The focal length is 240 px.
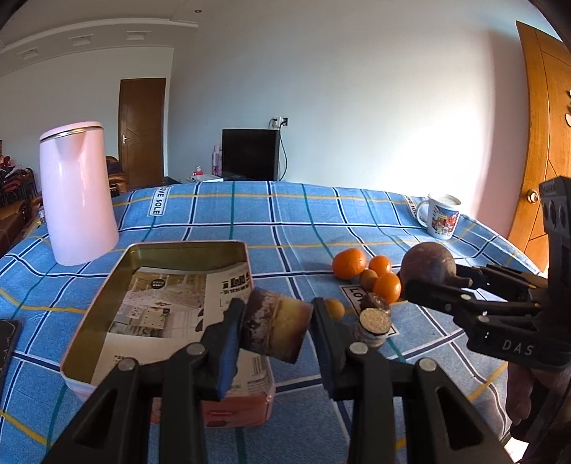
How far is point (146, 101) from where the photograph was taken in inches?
125.24

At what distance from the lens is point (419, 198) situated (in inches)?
23.51

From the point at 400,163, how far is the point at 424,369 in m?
1.370

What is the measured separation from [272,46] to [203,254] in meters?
2.128

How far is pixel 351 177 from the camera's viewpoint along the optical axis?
1454 mm

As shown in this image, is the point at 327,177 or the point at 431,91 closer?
the point at 431,91

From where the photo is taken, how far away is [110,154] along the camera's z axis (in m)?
3.043

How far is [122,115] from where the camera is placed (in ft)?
9.740

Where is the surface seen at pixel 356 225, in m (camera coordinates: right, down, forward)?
(0.152, -0.015, 0.485)

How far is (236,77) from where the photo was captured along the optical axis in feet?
6.627

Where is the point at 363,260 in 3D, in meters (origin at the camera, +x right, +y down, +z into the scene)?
(0.102, 0.036, 0.292)

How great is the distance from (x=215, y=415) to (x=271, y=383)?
0.139 feet

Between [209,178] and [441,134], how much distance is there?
2.020 meters

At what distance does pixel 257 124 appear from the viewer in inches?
77.36

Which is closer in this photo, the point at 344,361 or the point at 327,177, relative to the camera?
the point at 344,361

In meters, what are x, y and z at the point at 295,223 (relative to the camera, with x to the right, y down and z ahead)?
(0.019, -0.017, 0.453)

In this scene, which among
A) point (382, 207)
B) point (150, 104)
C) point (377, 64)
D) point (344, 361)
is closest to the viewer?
point (344, 361)

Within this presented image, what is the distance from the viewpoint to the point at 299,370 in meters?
0.170

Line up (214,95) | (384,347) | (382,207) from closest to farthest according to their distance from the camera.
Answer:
(384,347) → (382,207) → (214,95)

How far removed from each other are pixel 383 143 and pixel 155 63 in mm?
4232

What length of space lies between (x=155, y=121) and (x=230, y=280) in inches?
176.83

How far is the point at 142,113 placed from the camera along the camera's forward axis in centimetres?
324.1

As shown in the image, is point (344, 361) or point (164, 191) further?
point (164, 191)
